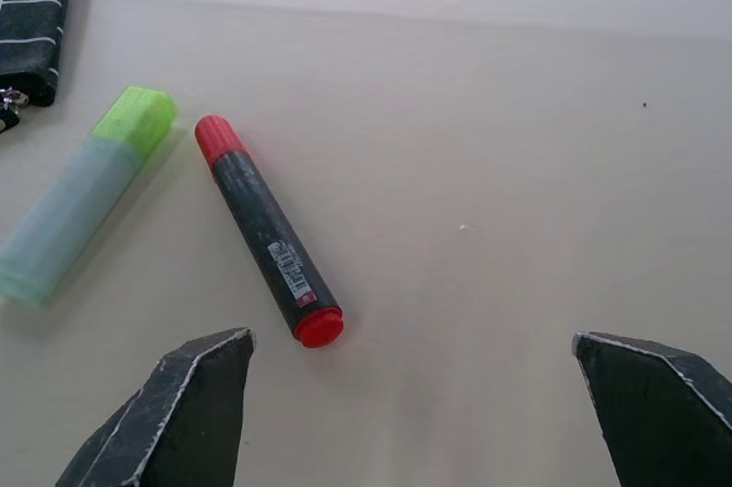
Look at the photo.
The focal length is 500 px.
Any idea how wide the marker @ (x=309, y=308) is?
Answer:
1.7cm
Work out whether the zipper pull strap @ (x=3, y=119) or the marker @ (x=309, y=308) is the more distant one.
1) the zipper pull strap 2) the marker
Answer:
1) the zipper pull strap
